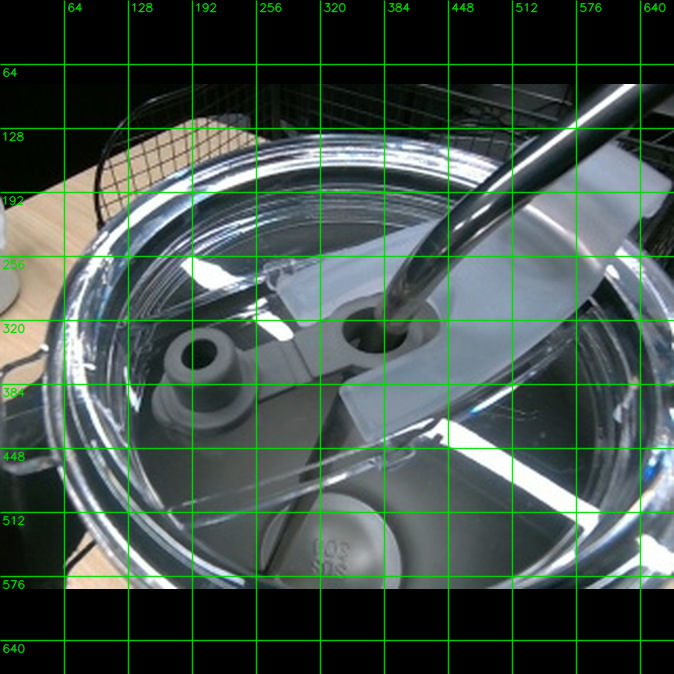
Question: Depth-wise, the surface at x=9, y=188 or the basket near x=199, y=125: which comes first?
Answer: The basket near x=199, y=125 is nearer.

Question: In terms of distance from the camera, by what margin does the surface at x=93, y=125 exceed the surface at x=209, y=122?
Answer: That's about 18.2 inches.

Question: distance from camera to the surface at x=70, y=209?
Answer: Its depth is about 19.4 inches.

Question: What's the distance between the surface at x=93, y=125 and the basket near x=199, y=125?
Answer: It's about 26.3 inches.

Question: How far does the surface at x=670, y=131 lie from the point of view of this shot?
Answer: I'd estimate 68.0 inches.

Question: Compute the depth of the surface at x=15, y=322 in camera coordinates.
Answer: It's 15.0 inches away.

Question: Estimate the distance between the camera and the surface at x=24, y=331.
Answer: I'd say 14.8 inches.

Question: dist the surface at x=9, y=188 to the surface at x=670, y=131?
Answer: The distance is about 83.4 inches.

